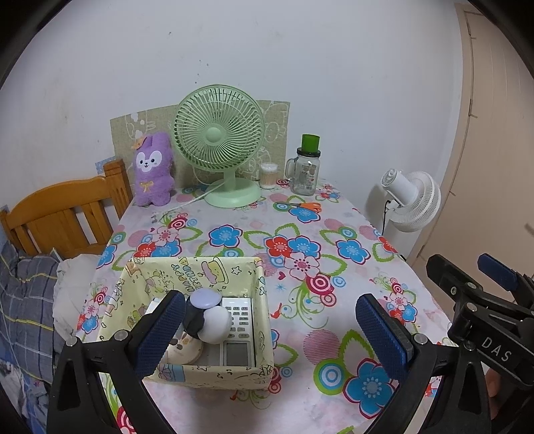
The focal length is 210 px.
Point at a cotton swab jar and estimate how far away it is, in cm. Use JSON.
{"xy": [267, 169], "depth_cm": 62.3}
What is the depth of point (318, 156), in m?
0.563
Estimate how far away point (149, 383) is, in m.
0.190
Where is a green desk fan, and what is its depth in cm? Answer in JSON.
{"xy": [217, 130], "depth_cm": 38.4}
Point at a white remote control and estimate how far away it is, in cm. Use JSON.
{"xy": [238, 347], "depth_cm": 23.3}
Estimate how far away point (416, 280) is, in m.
0.362
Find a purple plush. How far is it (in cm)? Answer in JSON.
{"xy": [154, 183], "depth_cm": 51.4}
